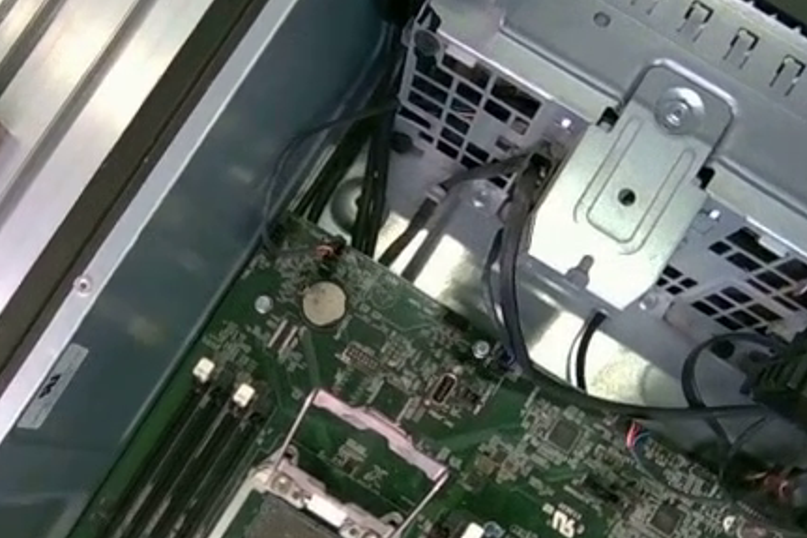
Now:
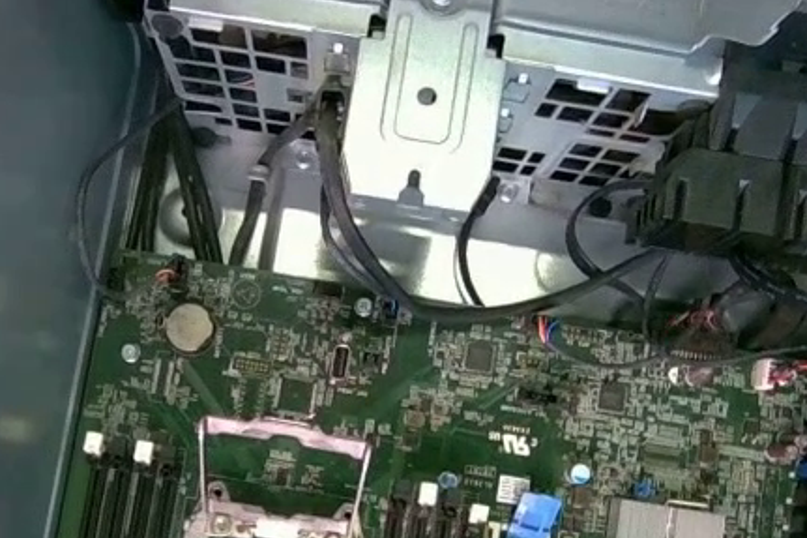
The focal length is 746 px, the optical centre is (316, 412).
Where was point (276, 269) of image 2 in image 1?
[417, 283]
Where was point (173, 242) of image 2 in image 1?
[336, 223]
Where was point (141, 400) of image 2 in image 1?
[256, 348]
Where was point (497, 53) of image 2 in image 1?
[702, 184]
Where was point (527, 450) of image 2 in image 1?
[571, 533]
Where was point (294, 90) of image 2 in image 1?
[504, 139]
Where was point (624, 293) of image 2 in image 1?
[715, 433]
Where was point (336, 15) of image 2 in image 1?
[576, 95]
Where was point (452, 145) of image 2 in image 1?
[631, 247]
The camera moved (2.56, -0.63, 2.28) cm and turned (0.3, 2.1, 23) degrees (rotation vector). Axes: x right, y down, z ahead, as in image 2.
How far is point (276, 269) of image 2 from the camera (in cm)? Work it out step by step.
Same point in image 1: (417, 283)
Lens distortion: small
Without the rotation = (417, 283) rotated by (-0.3, -2.1, -23) degrees = (333, 264)
Disparity in x = 333 - 276 = 57 px
Pixels from centre = 333 - 316 = 17 px
Depth = (focal length * move right - pixels from centre * move ahead) / disparity = (746 * 2.56 - 17 * 2.28) / 57 = (1909.76 - 38.76) / 57 = 1871 / 57 = 32.8 cm
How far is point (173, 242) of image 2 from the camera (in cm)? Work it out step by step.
Same point in image 1: (336, 223)
Lens distortion: small
Without the rotation = (336, 223) rotated by (-0.3, -2.1, -23) degrees = (235, 239)
Disparity in x = 235 - 173 = 62 px
Pixels from centre = 235 - 316 = -81 px
Depth = (focal length * move right - pixels from centre * move ahead) / disparity = (746 * 2.56 - (-81) * 2.28) / 62 = (1909.76 - (-184.68)) / 62 = 2094.44 / 62 = 33.8 cm
